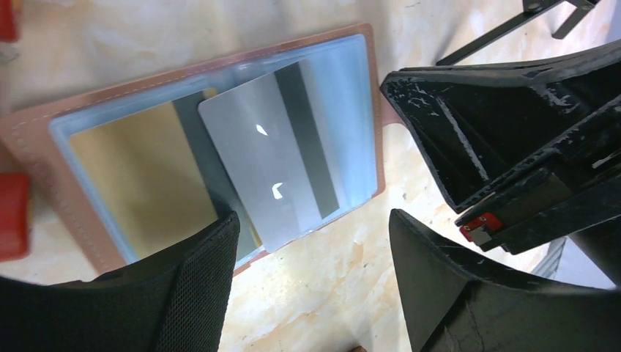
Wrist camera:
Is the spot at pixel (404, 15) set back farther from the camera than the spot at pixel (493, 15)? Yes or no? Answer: No
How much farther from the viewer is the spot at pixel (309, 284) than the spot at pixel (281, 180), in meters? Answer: I'd say 0.053 m.
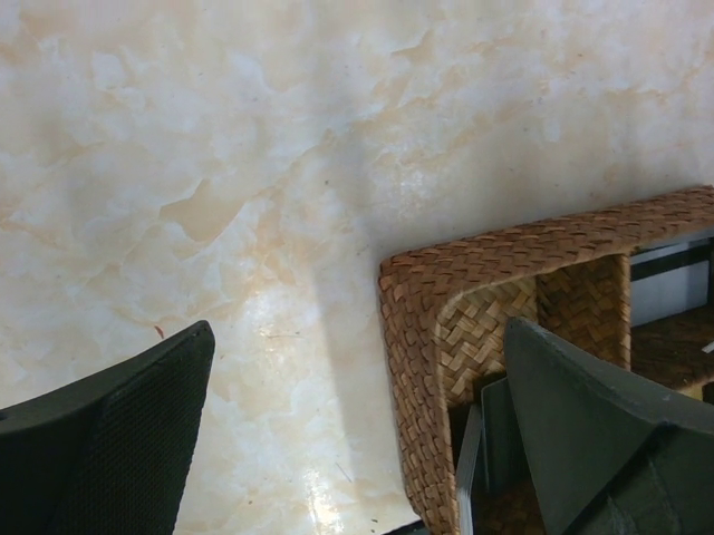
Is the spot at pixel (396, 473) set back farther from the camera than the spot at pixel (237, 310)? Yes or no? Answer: Yes
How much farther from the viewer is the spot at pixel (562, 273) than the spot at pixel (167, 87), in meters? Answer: I'd say 0.052 m.
